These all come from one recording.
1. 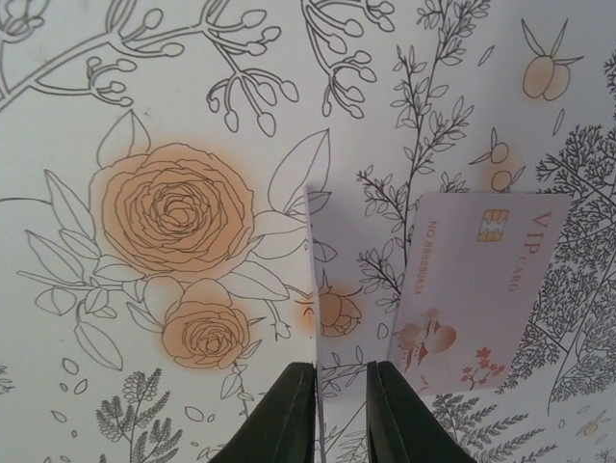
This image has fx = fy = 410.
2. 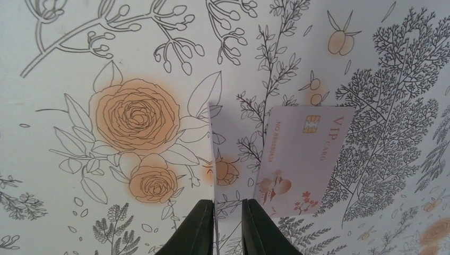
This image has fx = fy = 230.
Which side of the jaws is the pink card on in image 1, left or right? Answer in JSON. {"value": "right"}
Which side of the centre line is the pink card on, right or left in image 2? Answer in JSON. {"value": "right"}
